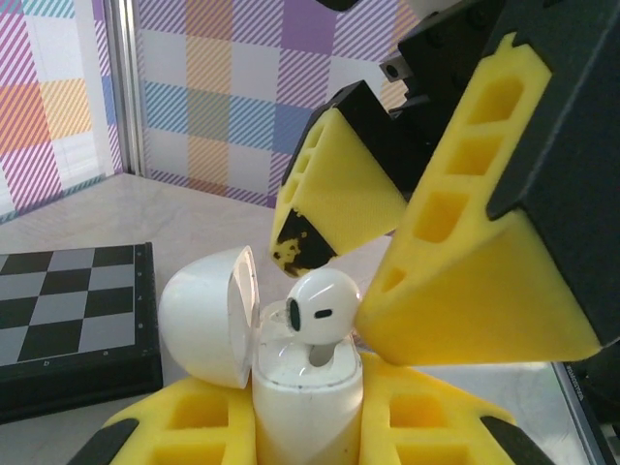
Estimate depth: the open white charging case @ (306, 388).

about 5.9 cm

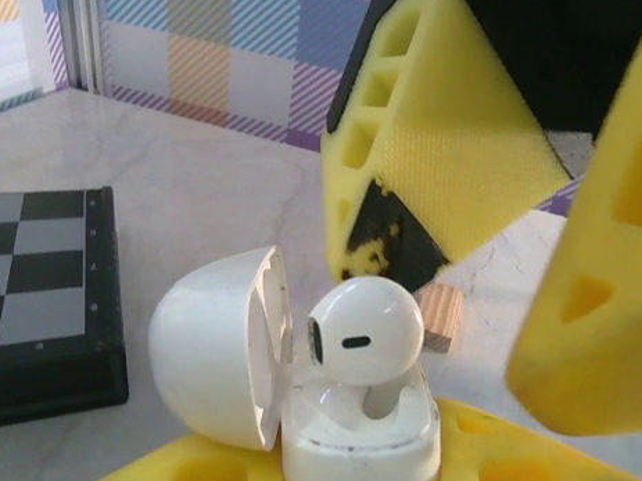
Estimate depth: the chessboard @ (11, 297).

about 31.6 cm

